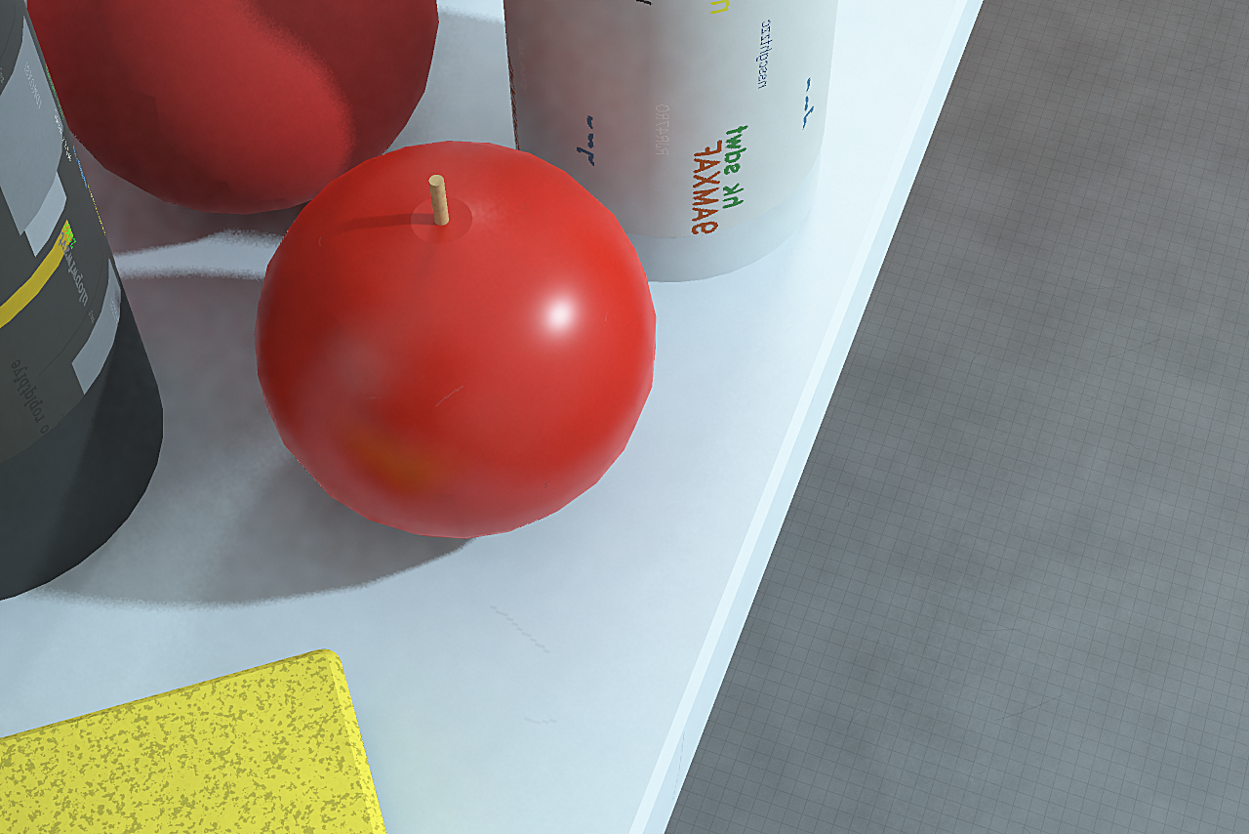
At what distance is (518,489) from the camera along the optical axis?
34.7 centimetres

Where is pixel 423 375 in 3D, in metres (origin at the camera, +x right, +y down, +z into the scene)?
(-0.034, -0.007, 0.333)

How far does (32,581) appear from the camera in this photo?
0.38 metres

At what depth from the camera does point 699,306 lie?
0.42 metres

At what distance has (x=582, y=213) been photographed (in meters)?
0.35

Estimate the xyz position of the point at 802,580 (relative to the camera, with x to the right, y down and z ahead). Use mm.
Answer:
(120, 110, 1330)

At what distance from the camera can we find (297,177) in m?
0.40

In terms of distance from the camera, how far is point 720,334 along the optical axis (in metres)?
0.41

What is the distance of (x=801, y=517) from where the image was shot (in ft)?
4.46

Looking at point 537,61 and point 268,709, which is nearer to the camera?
point 268,709

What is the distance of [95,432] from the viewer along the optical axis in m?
0.36

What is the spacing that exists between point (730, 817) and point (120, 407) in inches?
35.94

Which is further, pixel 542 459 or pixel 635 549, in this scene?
pixel 635 549

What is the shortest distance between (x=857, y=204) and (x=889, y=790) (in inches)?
34.10

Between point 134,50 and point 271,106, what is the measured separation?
0.03 metres

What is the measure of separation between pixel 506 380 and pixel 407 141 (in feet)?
0.41

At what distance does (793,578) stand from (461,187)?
1.01 meters

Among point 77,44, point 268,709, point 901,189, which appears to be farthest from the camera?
point 901,189

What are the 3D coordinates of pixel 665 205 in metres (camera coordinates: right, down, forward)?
(0.008, -0.043, 0.399)

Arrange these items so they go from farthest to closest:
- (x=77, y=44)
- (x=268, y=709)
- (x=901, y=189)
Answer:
(x=901, y=189)
(x=77, y=44)
(x=268, y=709)

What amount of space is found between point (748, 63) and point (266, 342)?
0.10 meters

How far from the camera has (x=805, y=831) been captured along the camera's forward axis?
4.026ft

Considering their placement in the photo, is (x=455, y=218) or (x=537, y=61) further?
(x=537, y=61)
